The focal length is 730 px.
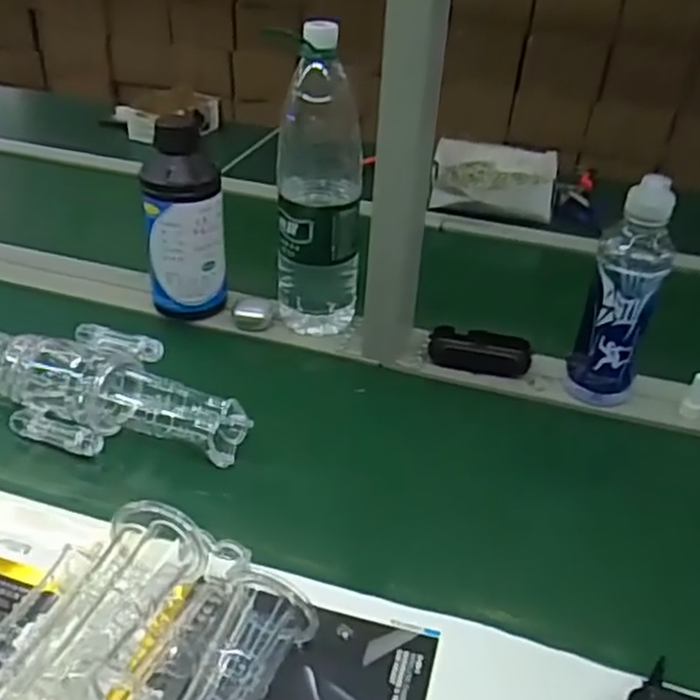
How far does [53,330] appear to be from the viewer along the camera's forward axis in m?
0.857

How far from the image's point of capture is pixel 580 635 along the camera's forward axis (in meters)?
0.936

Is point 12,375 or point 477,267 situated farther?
point 477,267

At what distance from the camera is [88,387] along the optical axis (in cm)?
66.4

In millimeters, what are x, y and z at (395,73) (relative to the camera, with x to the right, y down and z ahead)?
(40, -246, 647)

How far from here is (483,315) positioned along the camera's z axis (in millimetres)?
1270

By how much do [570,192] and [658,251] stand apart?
23.31 inches

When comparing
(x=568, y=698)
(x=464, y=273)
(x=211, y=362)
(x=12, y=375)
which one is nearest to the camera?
(x=568, y=698)

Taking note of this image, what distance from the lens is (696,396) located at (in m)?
0.739

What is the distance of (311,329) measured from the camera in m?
0.852

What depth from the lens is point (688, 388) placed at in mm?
744

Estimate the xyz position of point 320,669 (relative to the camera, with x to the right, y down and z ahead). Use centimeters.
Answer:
(-2.0, 21.7, 49.4)

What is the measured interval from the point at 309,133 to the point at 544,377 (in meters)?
0.361

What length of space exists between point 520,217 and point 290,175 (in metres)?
0.510

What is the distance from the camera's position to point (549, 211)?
1.141m

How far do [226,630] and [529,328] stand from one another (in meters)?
0.852

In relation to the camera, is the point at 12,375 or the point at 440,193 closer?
the point at 12,375

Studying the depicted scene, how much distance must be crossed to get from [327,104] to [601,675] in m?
0.542

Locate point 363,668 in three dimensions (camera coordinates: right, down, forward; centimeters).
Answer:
(0.9, 21.6, 49.4)

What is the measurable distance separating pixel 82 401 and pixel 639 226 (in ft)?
1.764

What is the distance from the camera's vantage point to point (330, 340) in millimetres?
840

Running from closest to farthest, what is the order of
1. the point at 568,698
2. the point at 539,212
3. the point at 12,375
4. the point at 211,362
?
the point at 568,698 < the point at 12,375 < the point at 211,362 < the point at 539,212

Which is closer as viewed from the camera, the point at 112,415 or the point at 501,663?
the point at 501,663
